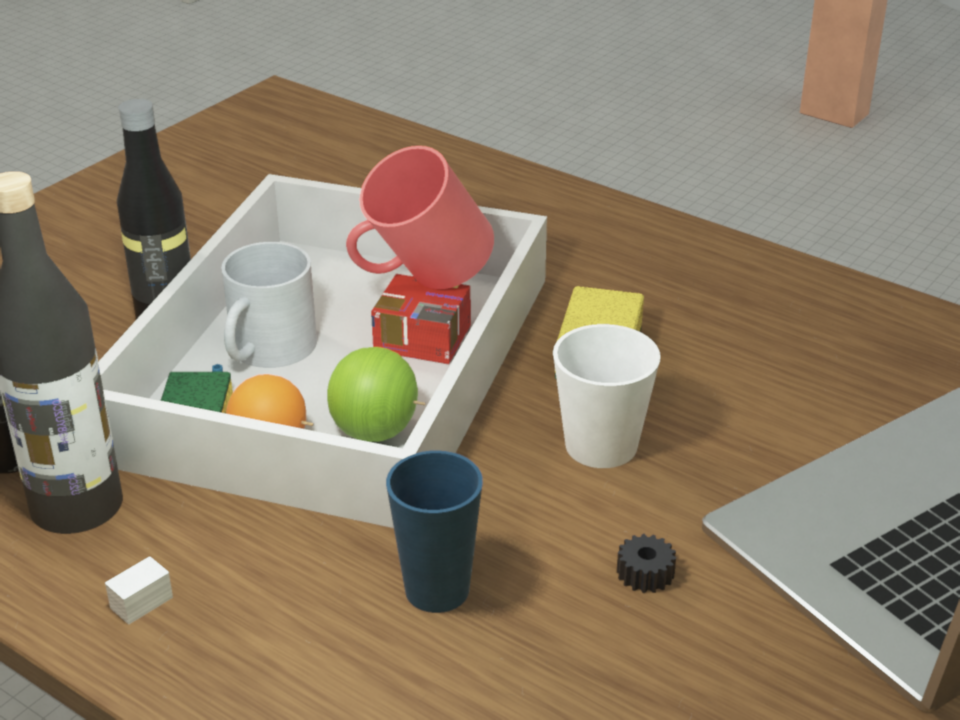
<question>depth of the cup at (604, 408)</question>
<answer>The cup at (604, 408) sits about 1.21 m away.</answer>
<question>What's the camera's distance to the mug at (269, 311)?</question>
<answer>1.34 m, roughly.</answer>
<question>which one closer to camera, the spot at (929, 400) or the block at (139, 590)?</question>
<answer>The block at (139, 590), I think.</answer>
<question>how far away is the spot at (50, 155) from the camera in this shot</question>
<answer>That's 3.33 m.</answer>
